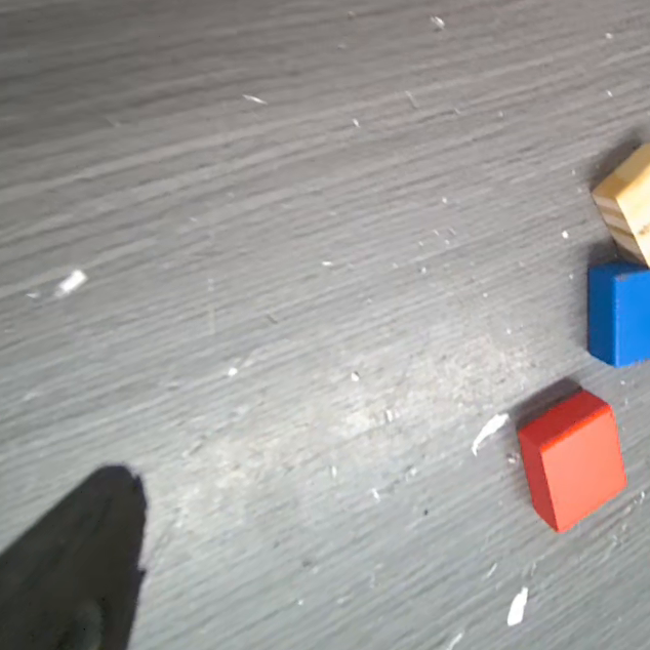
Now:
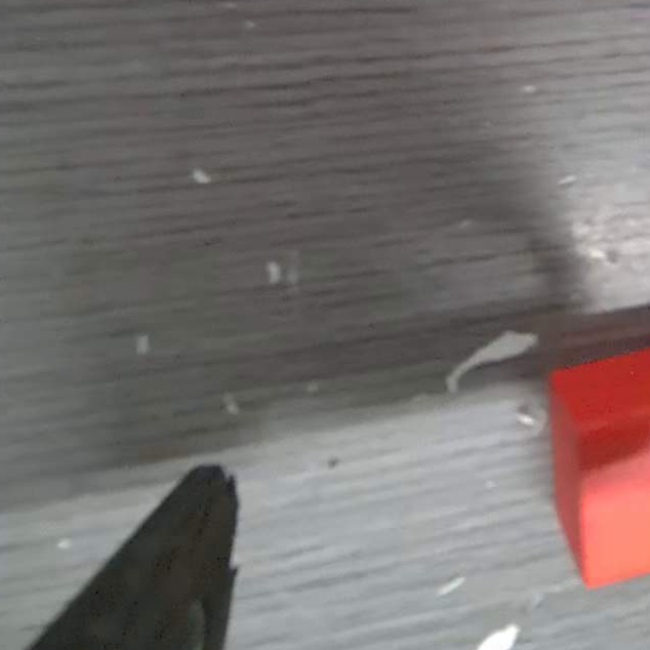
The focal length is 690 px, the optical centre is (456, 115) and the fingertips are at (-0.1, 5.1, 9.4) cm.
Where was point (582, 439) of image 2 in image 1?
[542, 456]
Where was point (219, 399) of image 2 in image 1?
[369, 491]
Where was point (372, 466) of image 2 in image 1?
[444, 509]
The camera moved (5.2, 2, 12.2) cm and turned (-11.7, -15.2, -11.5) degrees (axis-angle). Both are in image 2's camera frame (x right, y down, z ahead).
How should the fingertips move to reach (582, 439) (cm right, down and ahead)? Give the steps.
Match in image 1: (542, 456)
Lens distortion: small, but non-square pixels can throw off triangulation
Depth ≈ 10.4 cm
Right of the camera ≈ 1.9 cm
Down from the camera ≈ 4.6 cm
Offset = (right, down, depth) − fingertips = (1.9, 4.6, 10.4) − (-0.1, 5.1, 9.4) = (2.0, -0.5, 1.0) cm
Between the fingers? maybe
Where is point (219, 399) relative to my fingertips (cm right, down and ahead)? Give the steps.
Match in image 1: (369, 491)
Lens distortion: small
Without the rotation = (369, 491) rotated by (11.7, 15.2, 11.5) degrees = (498, 317)
Disparity in x = 498 − 219 = 279 px
Pixels from centre = 498 − 456 = 42 px
Depth = (focal length × move right − pixels from centre × move ahead) / disparity = (690 × 5.2 − 42 × 12.2) / 279 = (3588 − 512.4) / 279 = 3075.6 / 279 = 11.0 cm
Right of the camera ≈ -3.8 cm
Down from the camera ≈ 4.2 cm
Offset = (right, down, depth) − fingertips = (-3.8, 4.2, 11.0) − (-0.1, 5.1, 9.4) = (-3.7, -0.9, 1.6) cm
Between the fingers? no
